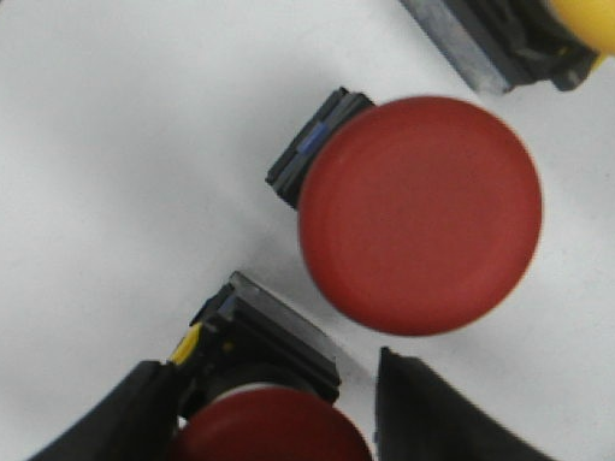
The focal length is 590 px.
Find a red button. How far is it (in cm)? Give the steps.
Location: (420, 205)
Edge pixels: (300, 221), (541, 210)
Size in pixels = √((541 - 300)² + (221 - 210)²) = 241 px
True size ≈ 3.8 cm
Depth = focal length × true size / size in pixels = 590 × 3.8 / 241 = 9.3 cm
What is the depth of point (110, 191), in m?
0.163
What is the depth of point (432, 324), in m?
0.096
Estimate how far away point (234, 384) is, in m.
0.130
